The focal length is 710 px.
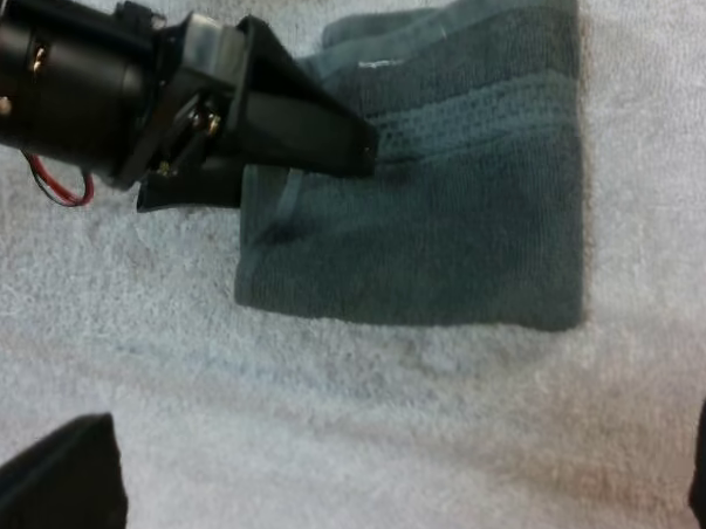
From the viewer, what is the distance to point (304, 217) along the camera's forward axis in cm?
35.8

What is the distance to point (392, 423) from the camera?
328 millimetres

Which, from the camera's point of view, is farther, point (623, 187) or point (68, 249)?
point (68, 249)

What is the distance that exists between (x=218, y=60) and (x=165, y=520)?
9.20 inches

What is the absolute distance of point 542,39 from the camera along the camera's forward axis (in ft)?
1.092

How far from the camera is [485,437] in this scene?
0.313m

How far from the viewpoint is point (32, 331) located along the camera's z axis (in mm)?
405

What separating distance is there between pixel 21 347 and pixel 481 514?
0.879 feet

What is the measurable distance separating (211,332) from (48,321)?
4.04 inches

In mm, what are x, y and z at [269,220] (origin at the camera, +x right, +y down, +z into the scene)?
(-42, -22, 361)

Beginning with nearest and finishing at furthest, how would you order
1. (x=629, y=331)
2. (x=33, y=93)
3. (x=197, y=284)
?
(x=33, y=93)
(x=629, y=331)
(x=197, y=284)

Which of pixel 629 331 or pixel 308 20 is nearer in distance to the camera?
pixel 629 331

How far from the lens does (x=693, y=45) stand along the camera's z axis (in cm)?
31.8

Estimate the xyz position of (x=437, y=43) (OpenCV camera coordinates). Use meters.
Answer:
(0.041, -0.108, 0.352)

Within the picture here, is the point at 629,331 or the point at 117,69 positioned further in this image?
the point at 629,331

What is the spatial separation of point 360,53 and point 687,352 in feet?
0.689

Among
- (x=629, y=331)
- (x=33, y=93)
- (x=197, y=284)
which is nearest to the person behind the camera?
(x=33, y=93)

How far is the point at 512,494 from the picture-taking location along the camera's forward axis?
30.4 cm

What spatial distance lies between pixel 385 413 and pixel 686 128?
0.603 feet

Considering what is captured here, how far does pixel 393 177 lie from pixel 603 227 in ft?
0.329

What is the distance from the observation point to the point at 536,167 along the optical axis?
322 mm

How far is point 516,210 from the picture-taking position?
32.2 cm

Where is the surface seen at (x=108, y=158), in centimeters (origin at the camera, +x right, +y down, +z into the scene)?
(-8.5, -3.7, 25.3)
